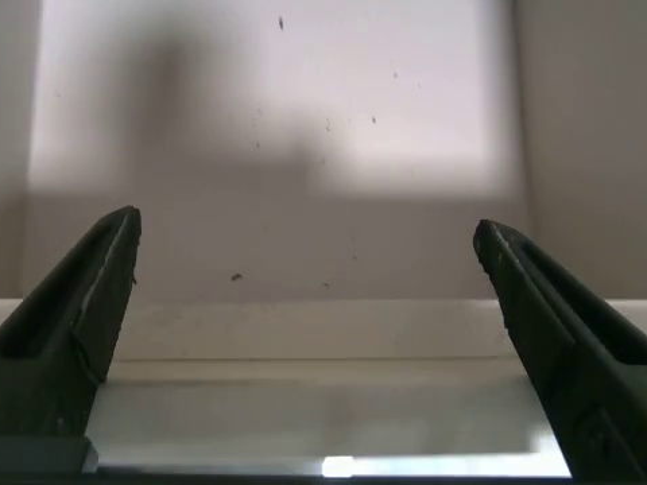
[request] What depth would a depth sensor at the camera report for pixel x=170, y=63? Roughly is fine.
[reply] roughly 26 cm
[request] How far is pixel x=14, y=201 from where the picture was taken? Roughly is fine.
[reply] roughly 23 cm
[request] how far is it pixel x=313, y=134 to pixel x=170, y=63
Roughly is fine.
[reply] roughly 10 cm
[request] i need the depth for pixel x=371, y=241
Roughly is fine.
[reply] roughly 27 cm
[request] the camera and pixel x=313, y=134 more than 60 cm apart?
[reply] no
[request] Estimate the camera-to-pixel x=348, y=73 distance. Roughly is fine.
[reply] roughly 27 cm
